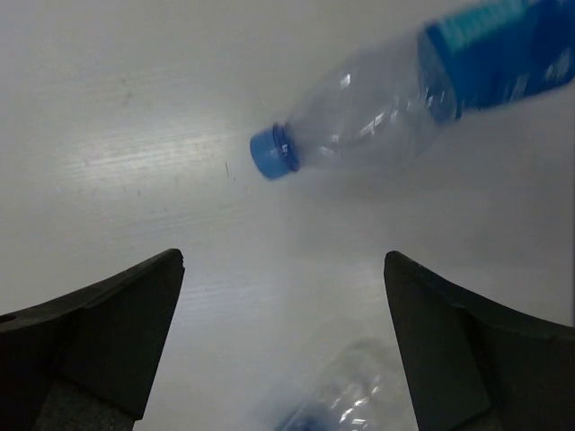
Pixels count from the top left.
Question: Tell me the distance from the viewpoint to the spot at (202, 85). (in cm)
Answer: about 23.7 centimeters

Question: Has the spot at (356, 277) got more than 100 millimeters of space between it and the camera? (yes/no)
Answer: yes

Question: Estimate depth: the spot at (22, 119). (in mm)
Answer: about 253 millimeters

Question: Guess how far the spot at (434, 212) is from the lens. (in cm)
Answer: about 24.6 centimeters

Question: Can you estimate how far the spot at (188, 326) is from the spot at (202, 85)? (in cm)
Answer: about 18.6 centimeters

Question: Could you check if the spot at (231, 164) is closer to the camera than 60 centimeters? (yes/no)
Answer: yes

